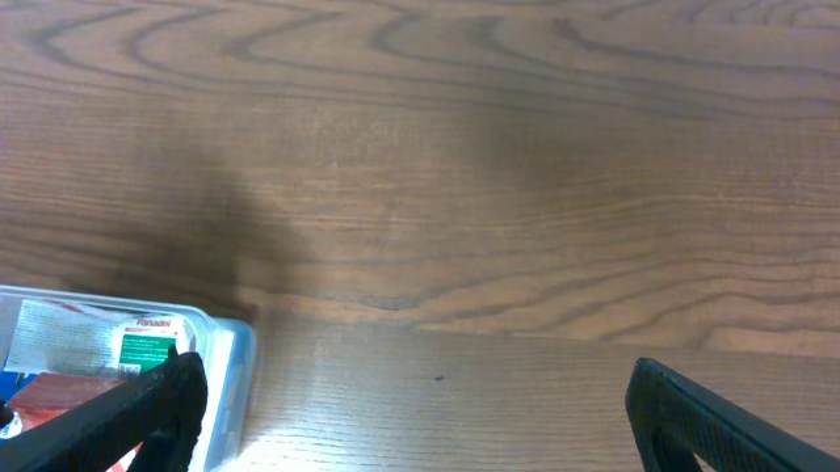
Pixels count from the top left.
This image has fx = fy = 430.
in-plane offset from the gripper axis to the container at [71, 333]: left by 9 in, down by 4 in
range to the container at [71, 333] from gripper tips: 12 in
